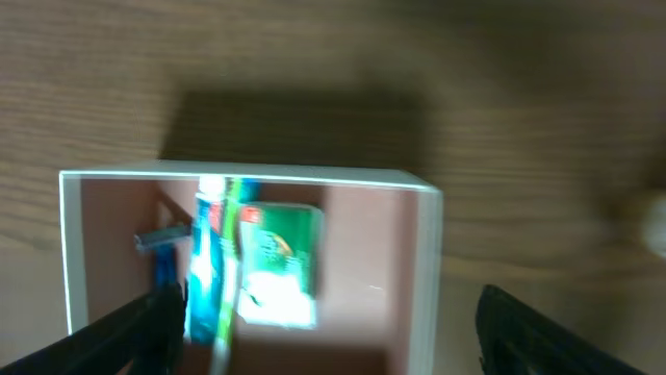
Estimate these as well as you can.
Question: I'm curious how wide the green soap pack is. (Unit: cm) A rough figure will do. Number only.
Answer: 5

